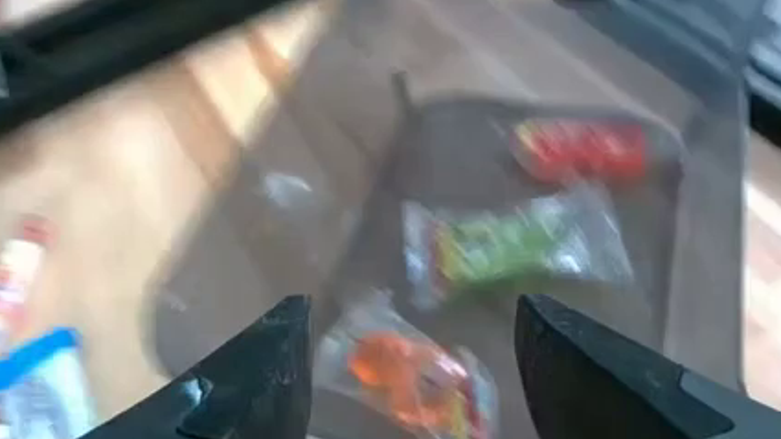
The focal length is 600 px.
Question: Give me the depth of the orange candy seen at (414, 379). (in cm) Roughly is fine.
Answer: 20 cm

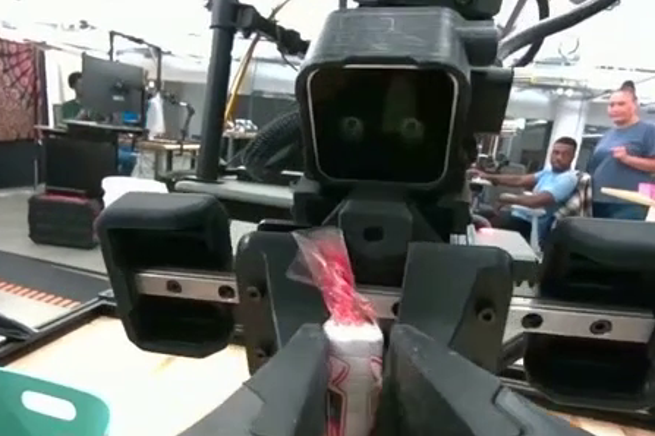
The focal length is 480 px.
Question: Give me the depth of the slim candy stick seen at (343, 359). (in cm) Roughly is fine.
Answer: 10 cm

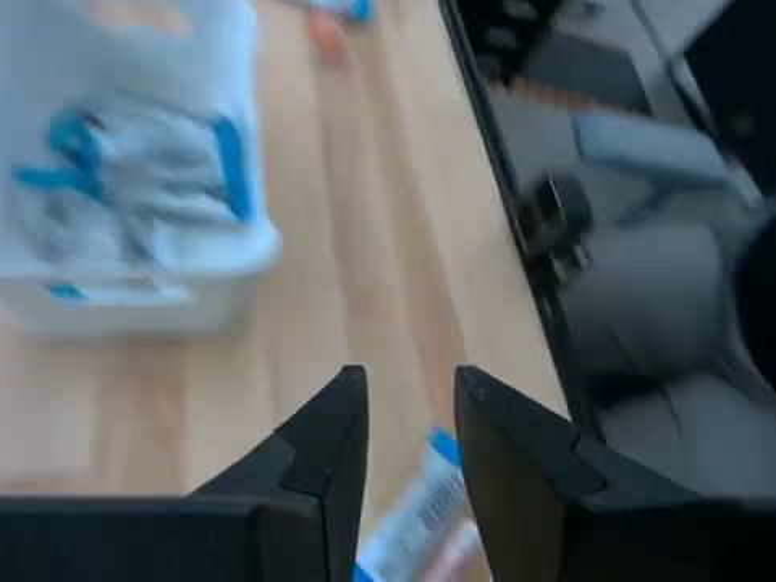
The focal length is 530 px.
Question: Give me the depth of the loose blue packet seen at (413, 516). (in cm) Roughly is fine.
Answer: 26 cm

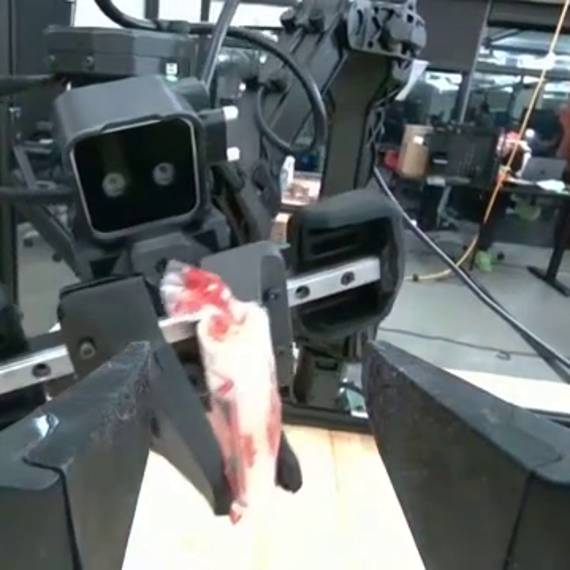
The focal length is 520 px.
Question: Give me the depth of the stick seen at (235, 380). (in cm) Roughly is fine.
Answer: 14 cm

